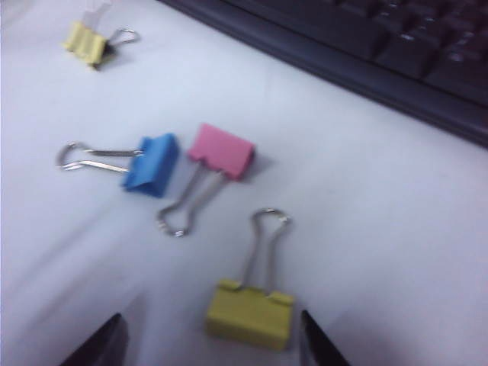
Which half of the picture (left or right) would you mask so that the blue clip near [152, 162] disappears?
Left

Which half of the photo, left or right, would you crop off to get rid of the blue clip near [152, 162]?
Left

